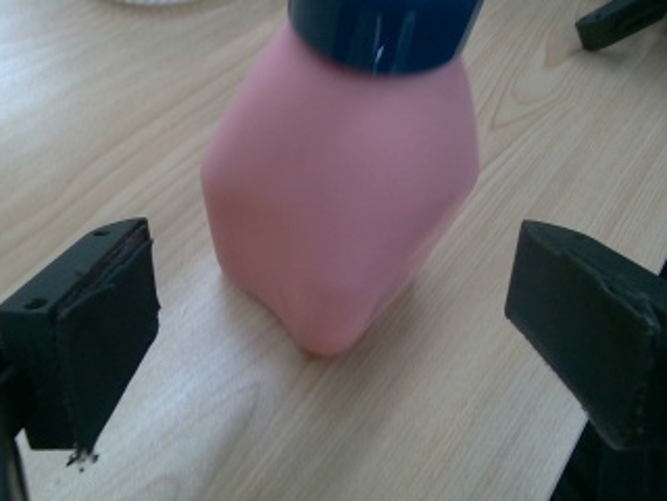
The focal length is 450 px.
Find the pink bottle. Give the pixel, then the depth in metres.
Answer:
[342, 176], 0.105 metres

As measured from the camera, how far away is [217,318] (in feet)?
0.573

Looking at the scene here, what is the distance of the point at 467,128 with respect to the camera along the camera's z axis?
11.4cm

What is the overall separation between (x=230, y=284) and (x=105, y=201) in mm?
70

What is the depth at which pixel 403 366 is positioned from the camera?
0.175 m

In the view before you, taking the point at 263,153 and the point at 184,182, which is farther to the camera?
the point at 184,182

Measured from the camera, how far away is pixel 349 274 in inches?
4.65

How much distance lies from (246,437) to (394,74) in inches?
4.94

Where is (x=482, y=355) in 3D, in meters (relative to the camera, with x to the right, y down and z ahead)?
(0.058, 0.041, 0.181)

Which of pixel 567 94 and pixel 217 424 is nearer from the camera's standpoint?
pixel 217 424

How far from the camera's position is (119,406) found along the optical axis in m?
0.153

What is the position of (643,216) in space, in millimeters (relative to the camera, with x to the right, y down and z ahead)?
(150, -17, 229)

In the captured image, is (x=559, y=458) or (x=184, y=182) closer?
(x=559, y=458)

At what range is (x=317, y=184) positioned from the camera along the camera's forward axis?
10.7 centimetres

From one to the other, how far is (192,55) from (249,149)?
6.70 inches

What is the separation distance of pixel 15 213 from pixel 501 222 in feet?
0.712

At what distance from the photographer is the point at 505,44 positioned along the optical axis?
0.287 m

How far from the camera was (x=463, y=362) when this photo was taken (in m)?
0.179
